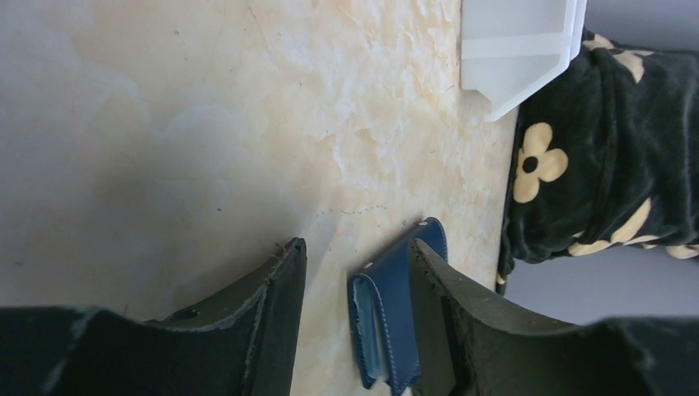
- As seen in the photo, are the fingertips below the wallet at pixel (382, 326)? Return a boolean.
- false
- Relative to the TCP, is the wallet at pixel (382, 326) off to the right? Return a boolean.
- true
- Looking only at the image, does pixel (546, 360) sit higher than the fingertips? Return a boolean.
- false
